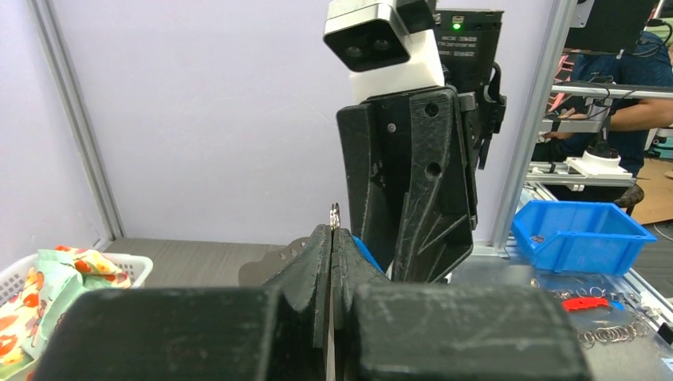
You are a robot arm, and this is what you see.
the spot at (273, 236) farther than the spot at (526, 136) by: 164 mm
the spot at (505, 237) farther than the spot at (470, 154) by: 675 mm
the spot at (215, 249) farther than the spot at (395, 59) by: 680 mm
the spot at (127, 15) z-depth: 702 mm
